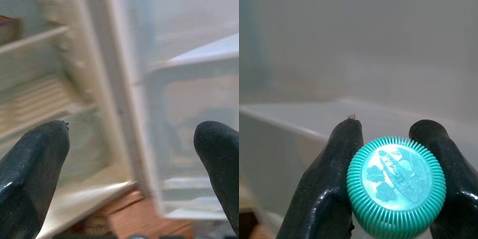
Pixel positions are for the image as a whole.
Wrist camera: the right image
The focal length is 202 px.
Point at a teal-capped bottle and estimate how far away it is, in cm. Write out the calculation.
Position in the image: (396, 185)
Opposite edges: (347, 187), (445, 187)
Size in pixels = 445 − 347 = 98 px
True size ≈ 3.0 cm
Depth = focal length × true size / size in pixels = 202 × 3.0 / 98 = 6.2 cm
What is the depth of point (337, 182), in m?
0.06
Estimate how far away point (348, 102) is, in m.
0.22
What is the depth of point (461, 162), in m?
0.07
